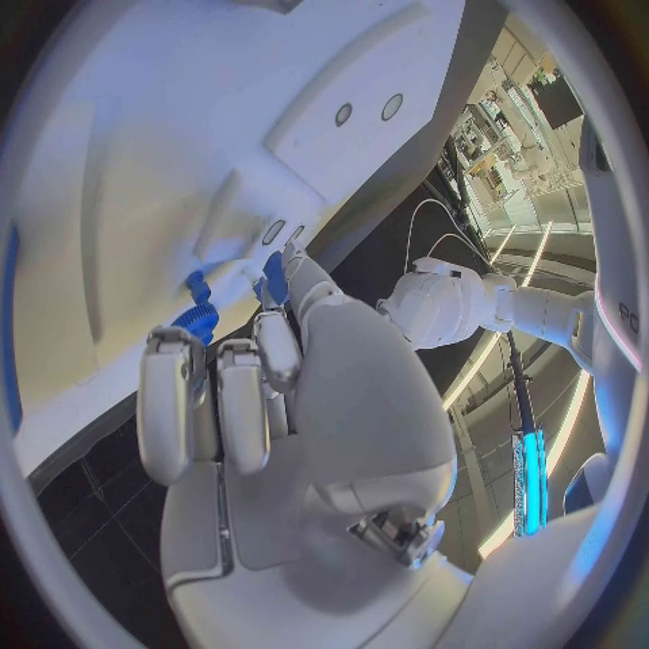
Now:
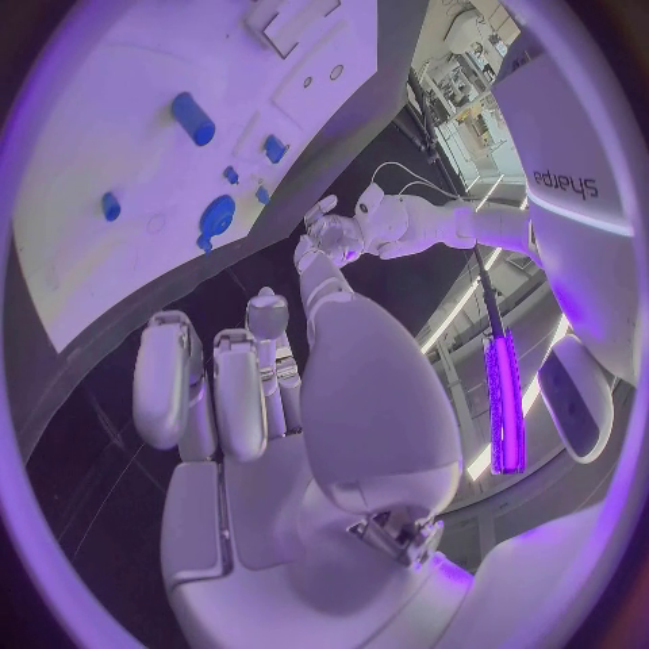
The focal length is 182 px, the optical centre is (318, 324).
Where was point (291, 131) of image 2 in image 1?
[307, 206]
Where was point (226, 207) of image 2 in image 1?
[202, 324]
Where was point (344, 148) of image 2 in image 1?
[372, 215]
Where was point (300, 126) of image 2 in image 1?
[323, 195]
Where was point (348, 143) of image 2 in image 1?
[377, 210]
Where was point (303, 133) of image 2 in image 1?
[326, 204]
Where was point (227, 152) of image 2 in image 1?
[184, 253]
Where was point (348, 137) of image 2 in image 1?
[379, 203]
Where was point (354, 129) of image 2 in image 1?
[388, 194]
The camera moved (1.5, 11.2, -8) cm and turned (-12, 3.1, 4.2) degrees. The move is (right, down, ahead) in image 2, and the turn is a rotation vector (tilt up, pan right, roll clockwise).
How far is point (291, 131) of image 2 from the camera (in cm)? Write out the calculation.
Same point in image 1: (307, 206)
Lens distortion: too large to triangulate
Depth ≈ 20.6 cm
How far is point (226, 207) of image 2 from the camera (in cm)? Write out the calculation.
Same point in image 1: (202, 324)
Lens distortion: too large to triangulate
Depth ≈ 22.0 cm
